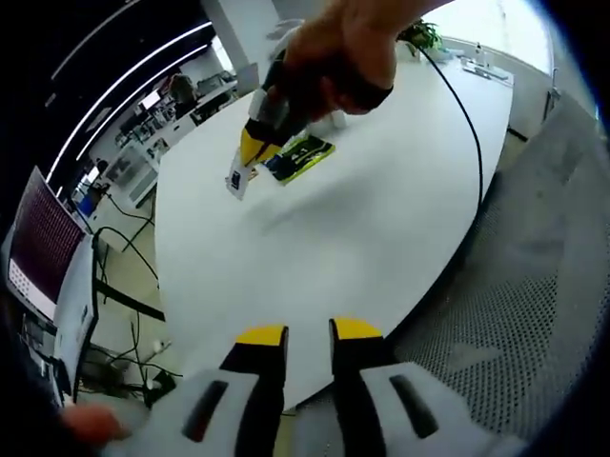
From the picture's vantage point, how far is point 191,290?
0.252m

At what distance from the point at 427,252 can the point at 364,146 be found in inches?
8.39

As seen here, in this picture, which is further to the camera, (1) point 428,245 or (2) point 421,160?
(2) point 421,160

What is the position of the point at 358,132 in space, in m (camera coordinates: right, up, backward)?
(0.097, 0.184, -0.345)

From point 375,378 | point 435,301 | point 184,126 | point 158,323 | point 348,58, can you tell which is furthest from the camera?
point 184,126

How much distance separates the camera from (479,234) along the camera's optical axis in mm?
172

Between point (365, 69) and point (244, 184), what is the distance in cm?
19.5

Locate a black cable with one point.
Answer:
(470, 124)

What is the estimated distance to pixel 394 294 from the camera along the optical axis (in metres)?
0.176

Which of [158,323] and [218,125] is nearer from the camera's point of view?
[218,125]

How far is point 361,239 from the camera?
0.727 feet

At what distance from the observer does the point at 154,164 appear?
1.390 m

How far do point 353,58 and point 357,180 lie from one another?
6.98 inches

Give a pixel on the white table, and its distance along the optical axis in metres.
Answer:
(362, 238), 0.222 metres

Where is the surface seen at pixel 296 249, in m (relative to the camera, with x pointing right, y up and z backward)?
(-0.014, -0.025, -0.240)

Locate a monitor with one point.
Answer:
[38, 238]

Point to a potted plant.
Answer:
(420, 36)

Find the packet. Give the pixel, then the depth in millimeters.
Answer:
(301, 157), 339 millimeters

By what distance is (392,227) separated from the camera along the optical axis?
8.58 inches

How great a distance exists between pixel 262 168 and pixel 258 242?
0.546ft

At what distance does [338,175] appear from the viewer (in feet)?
0.955

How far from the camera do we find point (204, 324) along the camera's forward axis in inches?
8.51

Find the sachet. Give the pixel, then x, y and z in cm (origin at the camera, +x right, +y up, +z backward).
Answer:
(235, 180), at (-9.6, 6.5, -25.0)
